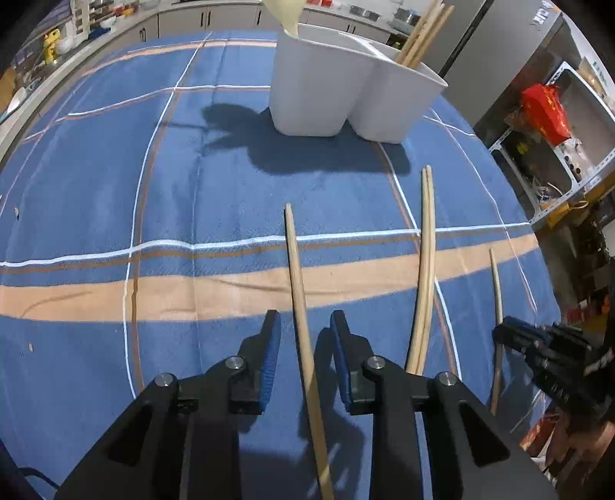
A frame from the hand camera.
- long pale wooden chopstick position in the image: (298, 277)
